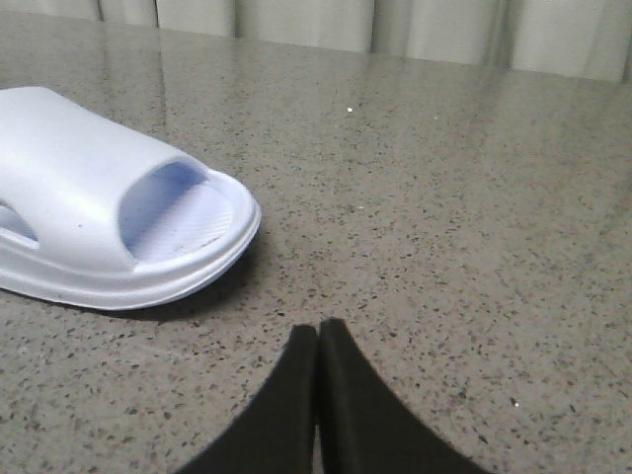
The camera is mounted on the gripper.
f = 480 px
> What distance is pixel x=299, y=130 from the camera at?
That's 14.5in.
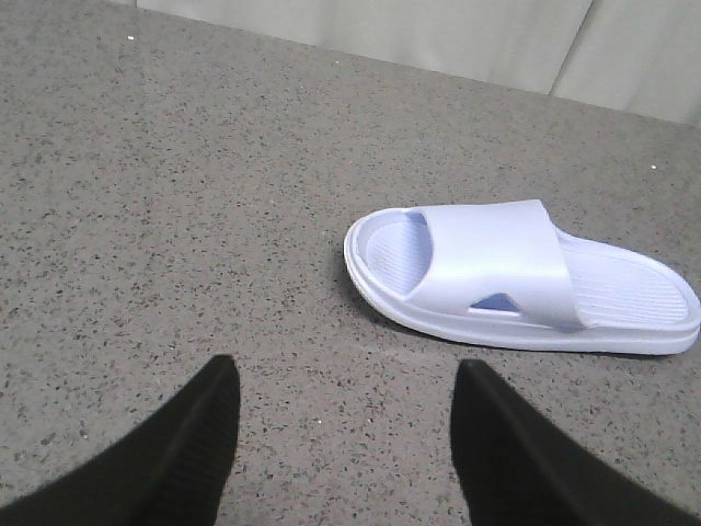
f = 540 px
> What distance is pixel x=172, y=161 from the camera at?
That's 15.1in.
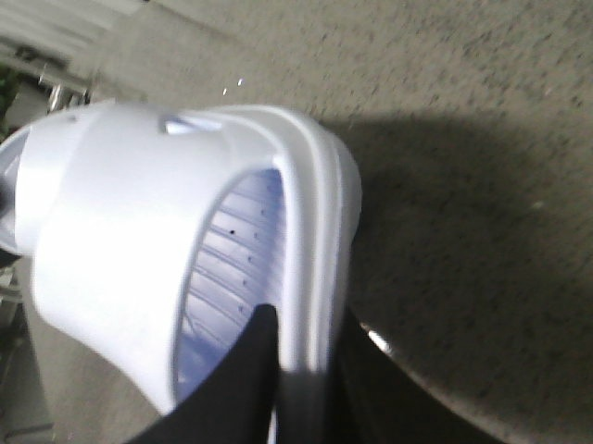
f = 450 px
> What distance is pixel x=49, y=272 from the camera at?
That's 6.1in.
